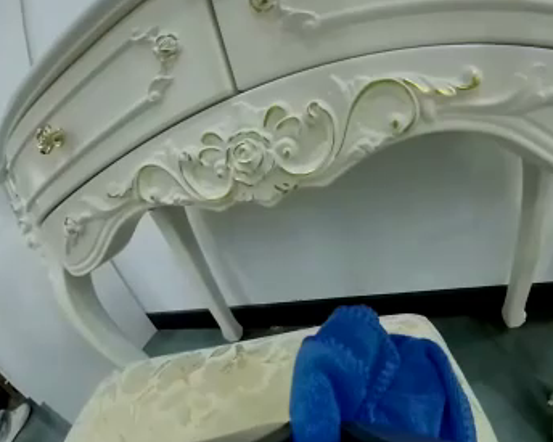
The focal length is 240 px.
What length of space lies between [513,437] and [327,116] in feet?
2.177

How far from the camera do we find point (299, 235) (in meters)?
0.691

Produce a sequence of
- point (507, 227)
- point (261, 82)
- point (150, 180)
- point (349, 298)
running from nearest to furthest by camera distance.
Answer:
point (261, 82)
point (150, 180)
point (507, 227)
point (349, 298)

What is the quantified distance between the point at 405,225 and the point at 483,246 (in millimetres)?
229

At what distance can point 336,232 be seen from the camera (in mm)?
653

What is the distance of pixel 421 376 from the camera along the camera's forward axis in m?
0.088

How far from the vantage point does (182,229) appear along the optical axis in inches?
27.57

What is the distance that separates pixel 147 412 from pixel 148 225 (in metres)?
0.827

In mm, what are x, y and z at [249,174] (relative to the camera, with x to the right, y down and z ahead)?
(-21, -36, 198)

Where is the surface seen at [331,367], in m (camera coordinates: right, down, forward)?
(0.023, 0.062, 0.090)

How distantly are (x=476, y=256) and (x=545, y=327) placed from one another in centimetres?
32.0

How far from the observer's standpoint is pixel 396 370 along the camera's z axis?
3.62 inches

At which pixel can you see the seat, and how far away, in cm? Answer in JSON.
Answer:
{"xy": [179, 396], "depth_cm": 14.2}

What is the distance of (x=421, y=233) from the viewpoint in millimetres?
573

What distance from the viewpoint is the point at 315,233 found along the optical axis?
0.673 m

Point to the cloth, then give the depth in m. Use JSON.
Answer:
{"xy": [367, 375], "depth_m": 0.088}

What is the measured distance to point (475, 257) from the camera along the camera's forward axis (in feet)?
1.756

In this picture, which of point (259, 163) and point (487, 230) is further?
point (487, 230)

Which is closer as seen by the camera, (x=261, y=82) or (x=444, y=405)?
(x=444, y=405)
